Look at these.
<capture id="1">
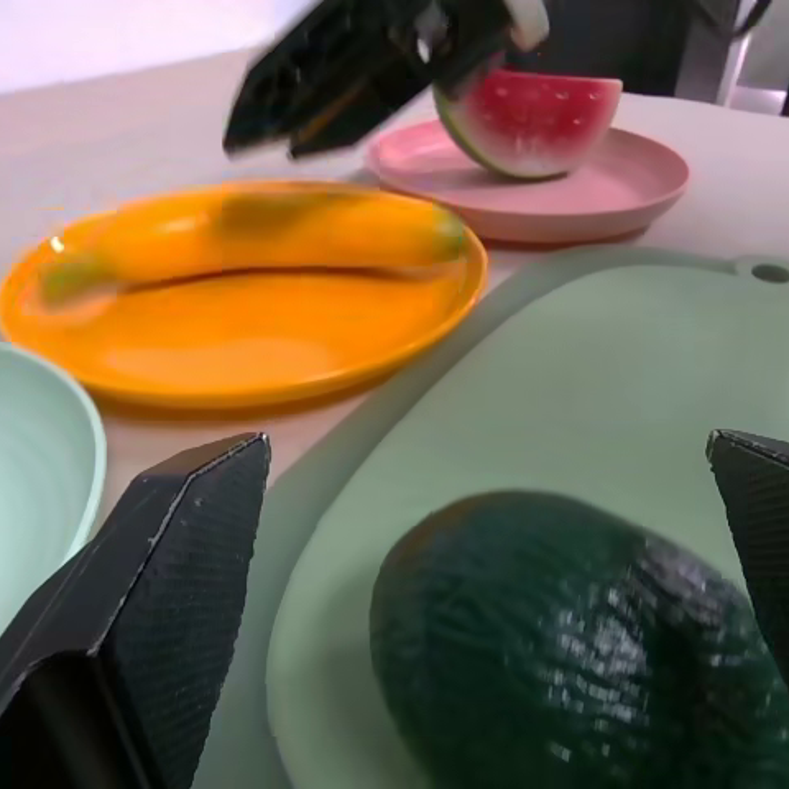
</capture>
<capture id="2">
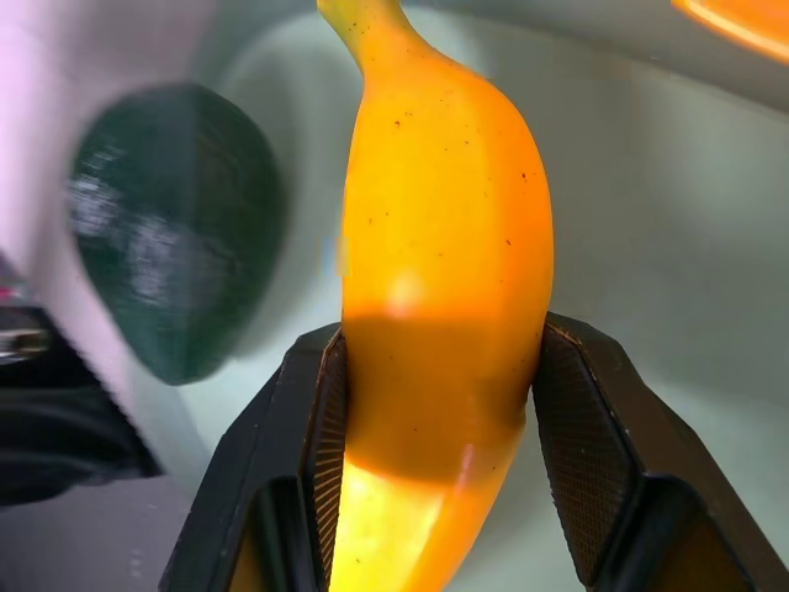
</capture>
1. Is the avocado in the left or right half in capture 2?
left
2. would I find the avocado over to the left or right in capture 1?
right
